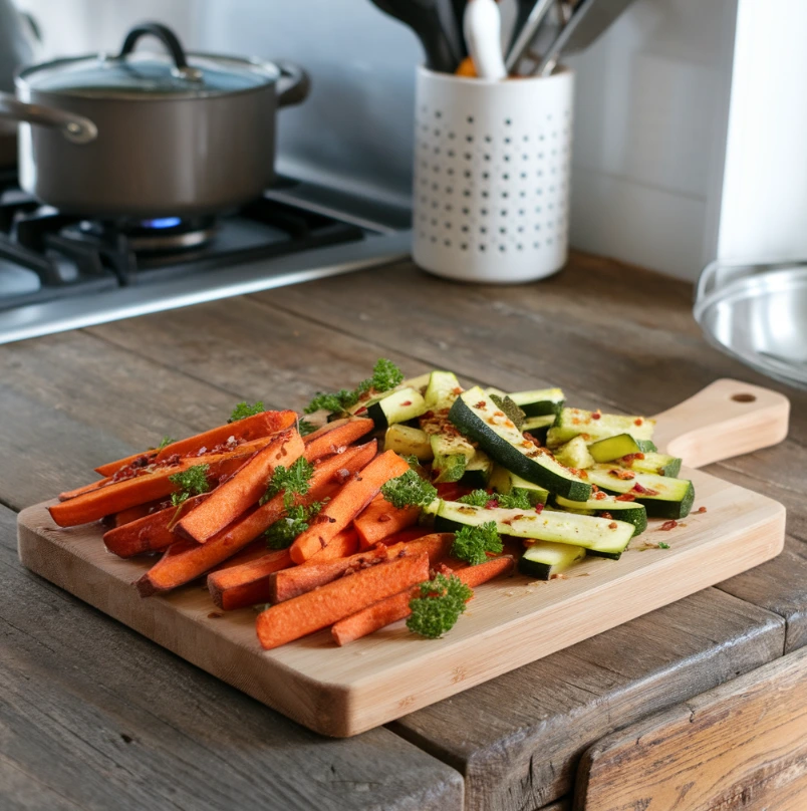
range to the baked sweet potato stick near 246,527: 38 in
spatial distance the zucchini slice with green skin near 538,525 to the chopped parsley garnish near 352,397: 7 in
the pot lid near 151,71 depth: 60 in
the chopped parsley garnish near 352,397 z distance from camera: 43 in
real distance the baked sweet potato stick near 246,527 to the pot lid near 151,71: 26 in
